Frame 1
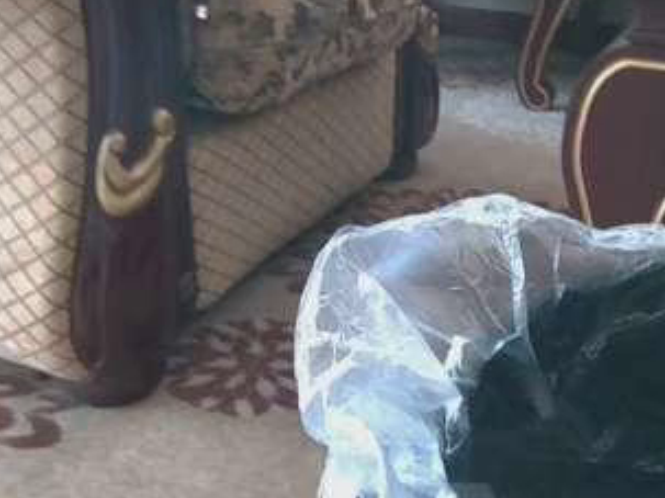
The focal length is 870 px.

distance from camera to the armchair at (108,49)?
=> 0.798 m
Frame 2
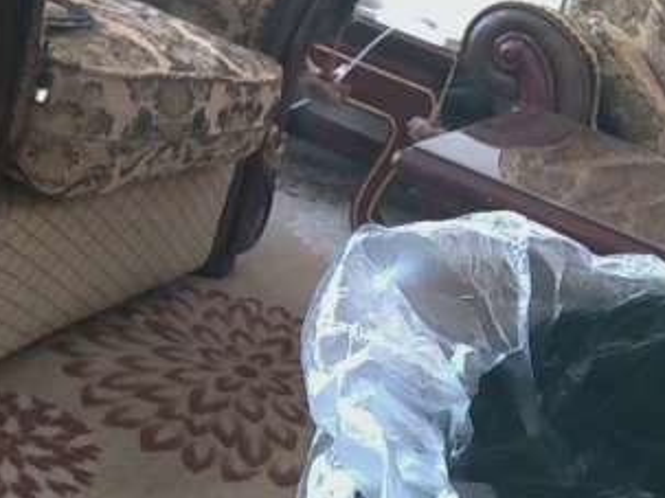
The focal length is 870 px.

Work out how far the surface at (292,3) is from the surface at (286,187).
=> 0.952 m
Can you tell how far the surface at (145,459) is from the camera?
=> 1.042 m
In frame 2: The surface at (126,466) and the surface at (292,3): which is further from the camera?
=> the surface at (292,3)
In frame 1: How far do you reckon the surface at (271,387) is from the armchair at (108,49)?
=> 0.401 m
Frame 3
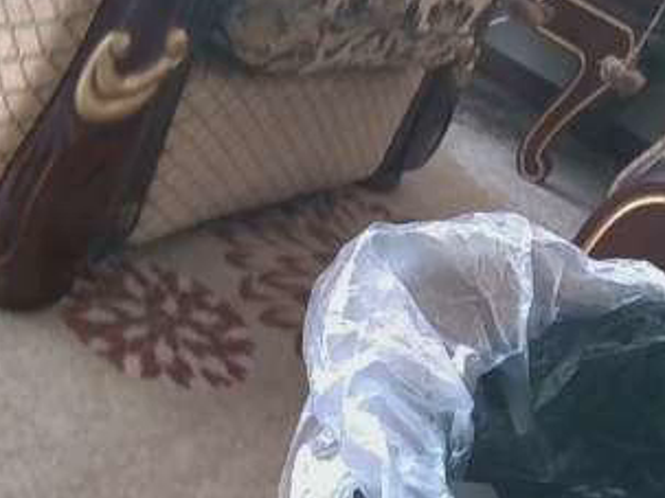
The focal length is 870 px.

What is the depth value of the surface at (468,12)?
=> 1.164 m
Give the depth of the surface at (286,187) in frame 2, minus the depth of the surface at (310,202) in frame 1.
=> 1.062 m
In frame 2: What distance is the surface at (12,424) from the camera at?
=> 1.023 m
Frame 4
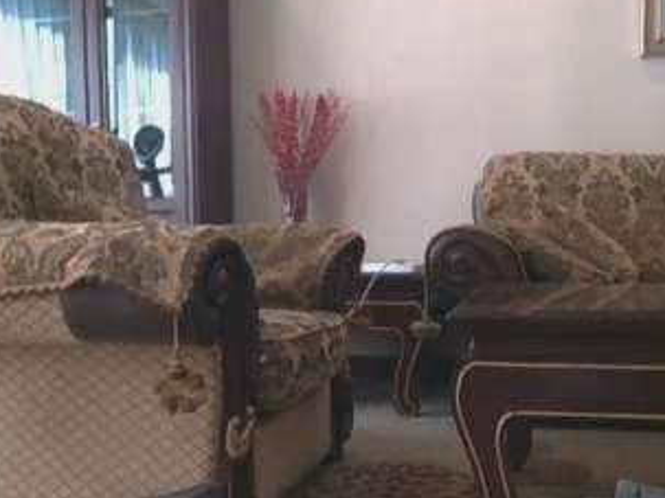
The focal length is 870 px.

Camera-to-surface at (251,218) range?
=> 3.871 m
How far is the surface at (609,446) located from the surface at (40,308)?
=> 1.684 m
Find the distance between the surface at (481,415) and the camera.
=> 1.587 m
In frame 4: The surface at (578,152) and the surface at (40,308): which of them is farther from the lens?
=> the surface at (578,152)
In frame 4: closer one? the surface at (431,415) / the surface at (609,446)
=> the surface at (609,446)
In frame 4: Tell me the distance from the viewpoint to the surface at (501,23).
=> 3.583 m
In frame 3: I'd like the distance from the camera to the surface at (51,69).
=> 0.729 m
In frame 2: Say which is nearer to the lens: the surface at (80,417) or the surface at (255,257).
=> the surface at (80,417)
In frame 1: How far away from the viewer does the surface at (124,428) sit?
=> 0.897 m
